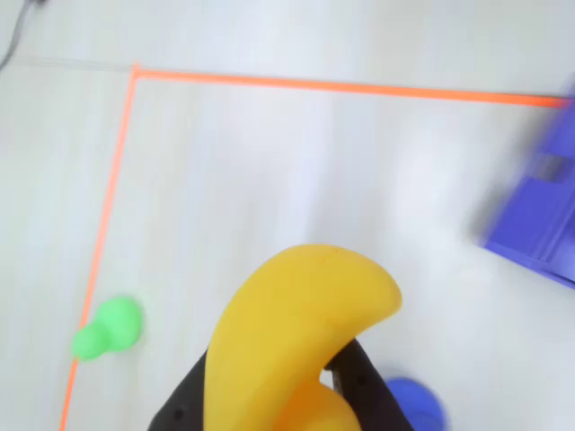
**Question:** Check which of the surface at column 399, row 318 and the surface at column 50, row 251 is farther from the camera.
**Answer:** surface at column 50, row 251

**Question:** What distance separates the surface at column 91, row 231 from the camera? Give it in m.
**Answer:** 0.358

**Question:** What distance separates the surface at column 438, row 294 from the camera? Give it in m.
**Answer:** 0.226

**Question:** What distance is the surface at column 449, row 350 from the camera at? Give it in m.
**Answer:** 0.216

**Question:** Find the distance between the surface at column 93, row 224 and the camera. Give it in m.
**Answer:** 0.357

